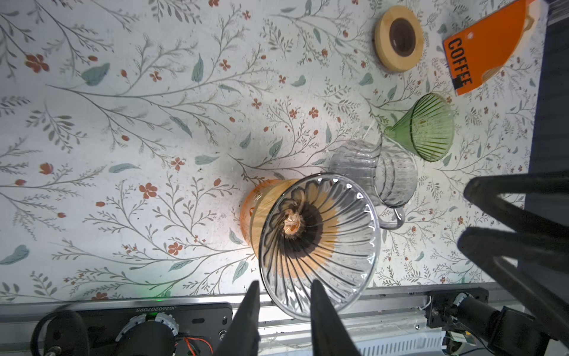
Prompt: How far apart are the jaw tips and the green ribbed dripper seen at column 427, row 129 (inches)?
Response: 14.4 in

